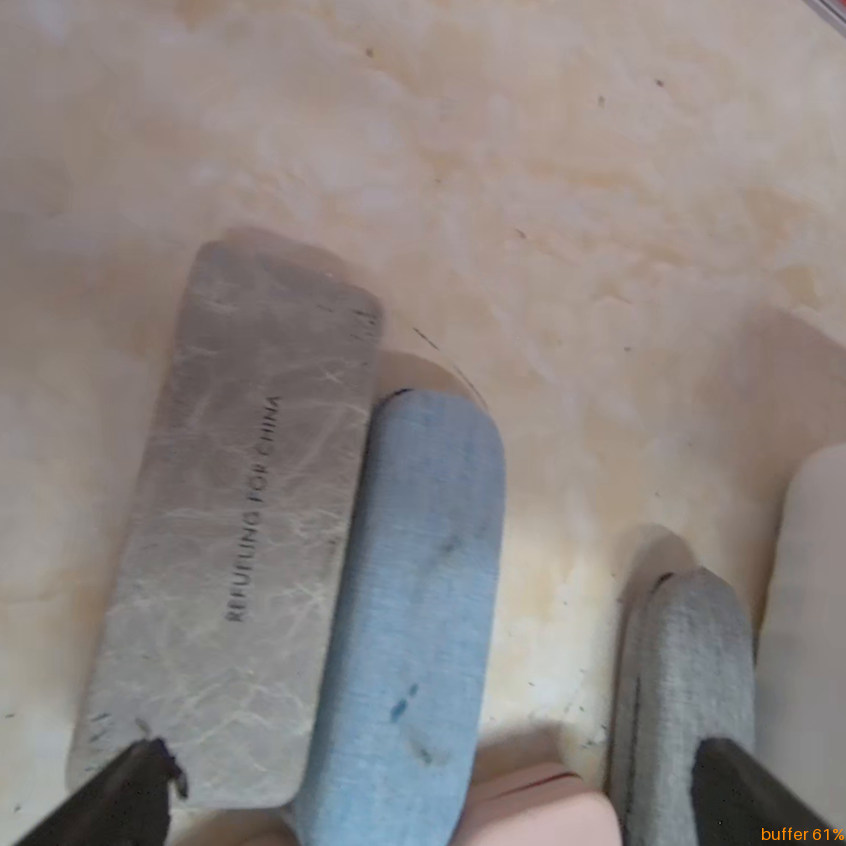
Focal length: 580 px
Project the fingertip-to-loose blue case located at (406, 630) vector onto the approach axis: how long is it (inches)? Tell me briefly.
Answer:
The loose blue case located at (406, 630): 3.2 in.
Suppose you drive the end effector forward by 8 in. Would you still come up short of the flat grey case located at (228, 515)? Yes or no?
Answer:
no
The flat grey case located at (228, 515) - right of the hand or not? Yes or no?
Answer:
no
